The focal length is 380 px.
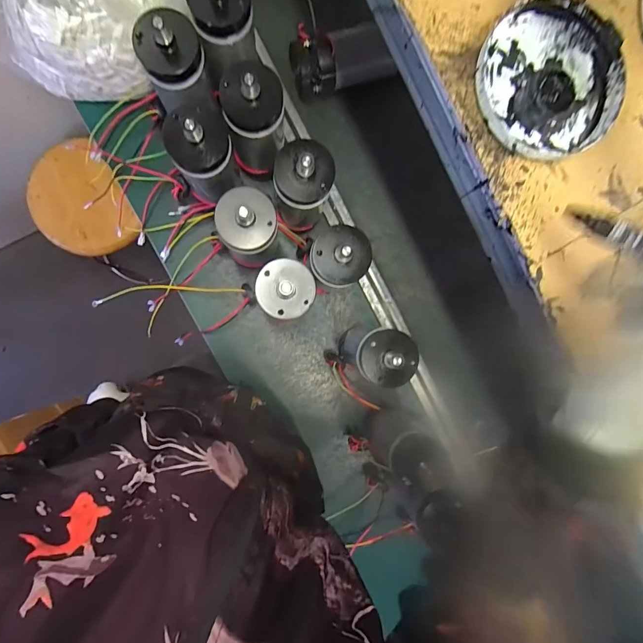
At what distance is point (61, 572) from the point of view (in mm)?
188

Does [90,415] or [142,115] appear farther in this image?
[142,115]

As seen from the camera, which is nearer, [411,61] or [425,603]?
[425,603]

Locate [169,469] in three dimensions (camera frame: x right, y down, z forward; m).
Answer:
(-0.110, 0.108, 0.270)

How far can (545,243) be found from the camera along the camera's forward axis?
32.6 centimetres

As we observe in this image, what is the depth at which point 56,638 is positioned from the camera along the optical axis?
0.159 m

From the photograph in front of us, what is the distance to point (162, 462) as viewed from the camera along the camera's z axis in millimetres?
271

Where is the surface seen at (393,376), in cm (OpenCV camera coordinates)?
(9.8, 7.6, 52.0)

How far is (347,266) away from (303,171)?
0.134 meters

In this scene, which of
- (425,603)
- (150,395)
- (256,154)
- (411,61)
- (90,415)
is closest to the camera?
(425,603)

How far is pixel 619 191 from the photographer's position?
13.36 inches

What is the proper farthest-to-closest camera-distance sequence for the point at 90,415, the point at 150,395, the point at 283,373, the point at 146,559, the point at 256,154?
1. the point at 283,373
2. the point at 256,154
3. the point at 90,415
4. the point at 150,395
5. the point at 146,559

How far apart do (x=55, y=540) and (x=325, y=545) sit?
20.9 cm

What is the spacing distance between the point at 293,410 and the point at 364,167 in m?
0.481

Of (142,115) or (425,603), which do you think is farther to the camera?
(142,115)

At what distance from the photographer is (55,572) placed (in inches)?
7.31

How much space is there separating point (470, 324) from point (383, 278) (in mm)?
200

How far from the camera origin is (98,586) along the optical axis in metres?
0.184

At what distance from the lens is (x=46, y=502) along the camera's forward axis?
0.219 metres

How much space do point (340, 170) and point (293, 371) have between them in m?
0.399

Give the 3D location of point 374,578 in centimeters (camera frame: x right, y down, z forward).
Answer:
(9.6, 46.9, 67.4)

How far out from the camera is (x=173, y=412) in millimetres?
339

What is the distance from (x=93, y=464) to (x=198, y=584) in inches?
4.26
